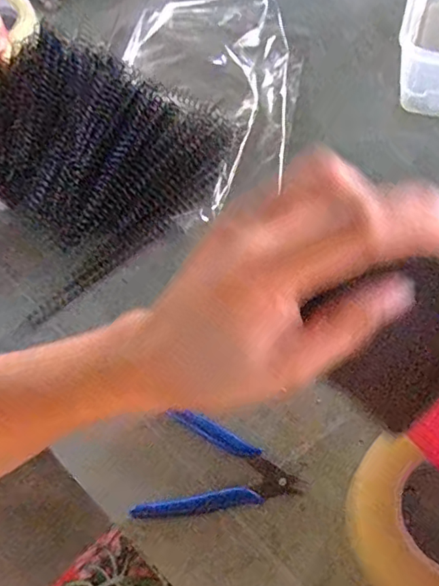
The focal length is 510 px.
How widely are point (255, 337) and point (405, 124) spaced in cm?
44.0

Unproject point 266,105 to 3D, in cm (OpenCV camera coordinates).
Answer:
(5.2, -18.9, 56.6)

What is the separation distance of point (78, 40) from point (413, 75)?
1.028ft

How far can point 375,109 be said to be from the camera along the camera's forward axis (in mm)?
552

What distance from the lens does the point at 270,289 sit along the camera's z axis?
179 mm

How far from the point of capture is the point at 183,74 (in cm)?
61.3

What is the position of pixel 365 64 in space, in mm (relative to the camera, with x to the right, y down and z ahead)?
(162, -242, 588)

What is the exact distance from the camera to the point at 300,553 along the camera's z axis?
0.324 m

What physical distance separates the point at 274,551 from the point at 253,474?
2.19 inches

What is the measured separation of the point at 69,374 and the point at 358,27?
1.821 feet

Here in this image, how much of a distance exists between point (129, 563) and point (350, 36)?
0.611 metres

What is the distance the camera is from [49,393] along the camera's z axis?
0.245 metres

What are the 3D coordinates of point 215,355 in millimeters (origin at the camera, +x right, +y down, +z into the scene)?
(-1, 25, 193)

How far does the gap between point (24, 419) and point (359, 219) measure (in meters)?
0.183

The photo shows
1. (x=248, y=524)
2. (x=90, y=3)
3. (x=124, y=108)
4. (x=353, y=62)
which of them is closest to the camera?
(x=248, y=524)

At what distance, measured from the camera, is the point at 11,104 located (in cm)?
49.2

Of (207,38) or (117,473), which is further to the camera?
(207,38)

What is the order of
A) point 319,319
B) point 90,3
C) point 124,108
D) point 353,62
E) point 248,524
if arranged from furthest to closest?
point 90,3
point 353,62
point 124,108
point 248,524
point 319,319

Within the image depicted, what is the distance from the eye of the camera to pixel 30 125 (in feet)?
1.609

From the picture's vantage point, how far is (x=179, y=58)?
0.620 m

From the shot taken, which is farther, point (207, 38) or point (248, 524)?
point (207, 38)

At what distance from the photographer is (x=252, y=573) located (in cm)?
32.3

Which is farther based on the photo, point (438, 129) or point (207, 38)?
point (207, 38)
